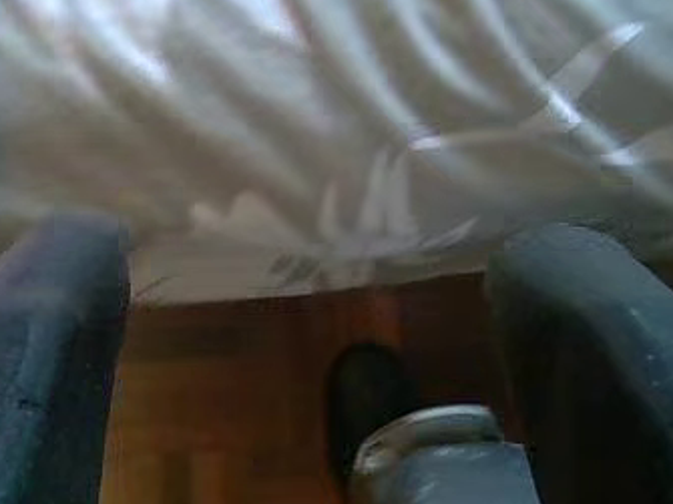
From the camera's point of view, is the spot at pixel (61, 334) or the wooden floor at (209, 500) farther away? wooden floor at (209, 500)
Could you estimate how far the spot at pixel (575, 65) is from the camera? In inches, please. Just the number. 10.1
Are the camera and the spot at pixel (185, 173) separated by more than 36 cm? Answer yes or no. no
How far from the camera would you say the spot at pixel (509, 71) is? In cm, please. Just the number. 25.4
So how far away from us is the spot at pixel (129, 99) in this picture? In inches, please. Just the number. 9.7
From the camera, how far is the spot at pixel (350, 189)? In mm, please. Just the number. 274
